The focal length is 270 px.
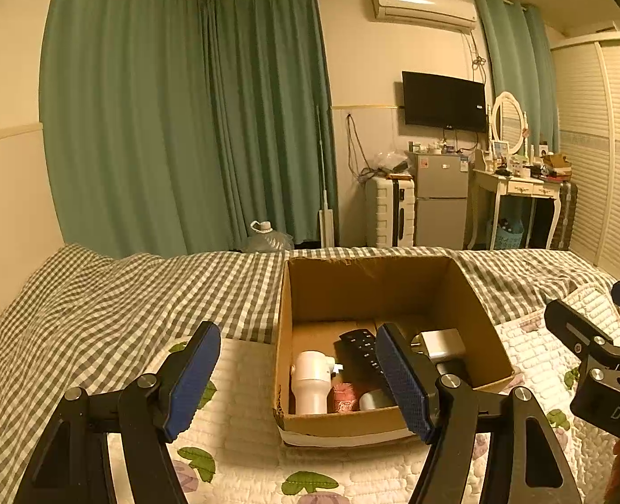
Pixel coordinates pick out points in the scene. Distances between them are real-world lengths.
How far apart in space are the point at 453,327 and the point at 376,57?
7.036 ft

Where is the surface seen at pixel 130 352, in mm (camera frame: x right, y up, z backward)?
(-231, -130, -283)

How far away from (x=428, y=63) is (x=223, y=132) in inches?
68.76

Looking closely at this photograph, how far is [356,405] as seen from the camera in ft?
0.849

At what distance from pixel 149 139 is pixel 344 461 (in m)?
1.498

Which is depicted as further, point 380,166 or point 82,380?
point 380,166

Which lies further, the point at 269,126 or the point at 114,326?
the point at 269,126

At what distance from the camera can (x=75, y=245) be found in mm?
653

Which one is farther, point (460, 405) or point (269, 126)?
point (269, 126)

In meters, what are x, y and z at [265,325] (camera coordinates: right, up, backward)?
(-0.061, -0.102, -0.370)

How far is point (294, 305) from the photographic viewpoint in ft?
1.127

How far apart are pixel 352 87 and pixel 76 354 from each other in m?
2.200

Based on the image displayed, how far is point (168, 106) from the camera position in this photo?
1294 mm

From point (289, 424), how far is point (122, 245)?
1218 mm

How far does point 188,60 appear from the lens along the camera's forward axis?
143.7cm

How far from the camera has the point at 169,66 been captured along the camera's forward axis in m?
1.226

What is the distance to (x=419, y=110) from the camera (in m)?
1.757

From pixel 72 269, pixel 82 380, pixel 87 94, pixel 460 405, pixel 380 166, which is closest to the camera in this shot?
pixel 460 405

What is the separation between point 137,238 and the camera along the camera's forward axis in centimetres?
112.6

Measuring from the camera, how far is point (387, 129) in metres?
1.897

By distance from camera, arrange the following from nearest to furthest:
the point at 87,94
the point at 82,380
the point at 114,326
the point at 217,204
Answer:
the point at 82,380 < the point at 114,326 < the point at 87,94 < the point at 217,204

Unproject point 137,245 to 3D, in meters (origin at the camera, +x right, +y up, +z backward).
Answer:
(-0.818, 0.032, -1.117)

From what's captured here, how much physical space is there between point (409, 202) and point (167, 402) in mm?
1807
